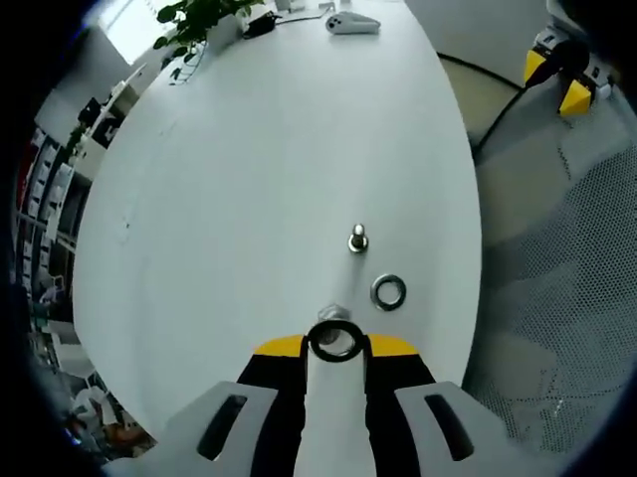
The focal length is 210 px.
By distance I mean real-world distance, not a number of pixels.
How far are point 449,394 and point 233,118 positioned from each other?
412 mm

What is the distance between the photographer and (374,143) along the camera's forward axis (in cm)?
24.4

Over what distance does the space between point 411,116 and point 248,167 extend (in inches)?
9.48

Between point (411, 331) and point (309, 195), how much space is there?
0.612ft

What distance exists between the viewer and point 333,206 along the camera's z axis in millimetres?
231

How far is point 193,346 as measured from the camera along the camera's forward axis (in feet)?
0.698

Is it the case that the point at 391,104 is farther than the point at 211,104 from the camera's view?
No

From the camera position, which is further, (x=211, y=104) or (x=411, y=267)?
(x=211, y=104)

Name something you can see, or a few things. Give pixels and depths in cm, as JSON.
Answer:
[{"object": "spare washer", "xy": [388, 292], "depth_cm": 20.4}, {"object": "threaded stud", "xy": [358, 238], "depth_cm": 20.2}, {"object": "white table", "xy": [249, 179], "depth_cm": 25.4}]

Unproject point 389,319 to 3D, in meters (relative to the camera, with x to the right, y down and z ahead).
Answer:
(0.059, 0.079, 0.198)

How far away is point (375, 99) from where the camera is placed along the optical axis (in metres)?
0.263

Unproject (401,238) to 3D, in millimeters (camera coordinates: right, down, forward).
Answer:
(74, -3, 214)

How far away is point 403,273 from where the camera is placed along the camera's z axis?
20.7 centimetres

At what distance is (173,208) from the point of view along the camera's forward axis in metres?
0.264

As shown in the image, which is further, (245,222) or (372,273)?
(245,222)

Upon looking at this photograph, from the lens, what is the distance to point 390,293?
0.203m

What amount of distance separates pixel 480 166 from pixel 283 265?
288mm

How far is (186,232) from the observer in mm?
250
